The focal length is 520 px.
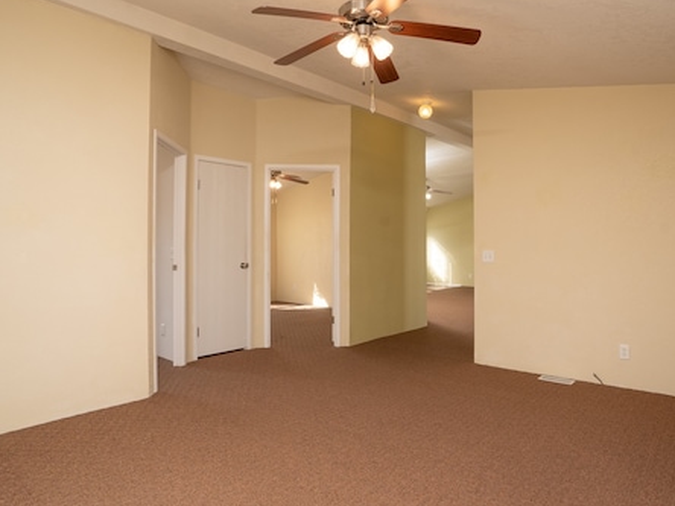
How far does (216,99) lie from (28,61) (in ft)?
7.15

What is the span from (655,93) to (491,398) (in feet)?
9.58

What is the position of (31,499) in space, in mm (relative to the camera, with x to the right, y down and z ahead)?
(-1423, 1144, 2537)

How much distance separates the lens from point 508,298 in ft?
16.1

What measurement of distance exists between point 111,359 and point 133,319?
0.30 metres

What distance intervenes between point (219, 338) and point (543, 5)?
13.9 ft

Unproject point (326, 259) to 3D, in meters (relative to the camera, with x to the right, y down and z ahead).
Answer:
(-0.20, 0.10, 9.48)

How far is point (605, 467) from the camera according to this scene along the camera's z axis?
2.81 meters

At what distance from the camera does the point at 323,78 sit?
495 centimetres

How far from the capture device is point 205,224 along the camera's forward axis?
5.33m

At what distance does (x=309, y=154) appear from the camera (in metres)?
5.77

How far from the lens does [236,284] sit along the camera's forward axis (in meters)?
5.62

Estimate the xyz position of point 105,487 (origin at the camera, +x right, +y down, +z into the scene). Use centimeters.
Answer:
(-113, 115, 265)

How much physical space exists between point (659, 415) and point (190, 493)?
3208 mm

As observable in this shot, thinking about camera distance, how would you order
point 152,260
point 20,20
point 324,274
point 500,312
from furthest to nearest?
point 324,274
point 500,312
point 152,260
point 20,20

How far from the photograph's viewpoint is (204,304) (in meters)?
5.37

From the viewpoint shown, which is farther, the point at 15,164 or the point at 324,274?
the point at 324,274

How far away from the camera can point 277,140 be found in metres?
5.74

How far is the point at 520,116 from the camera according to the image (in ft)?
15.7

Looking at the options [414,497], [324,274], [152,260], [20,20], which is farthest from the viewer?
[324,274]

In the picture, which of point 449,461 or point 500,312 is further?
point 500,312

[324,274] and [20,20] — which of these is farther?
[324,274]

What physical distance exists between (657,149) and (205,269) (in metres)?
4.32
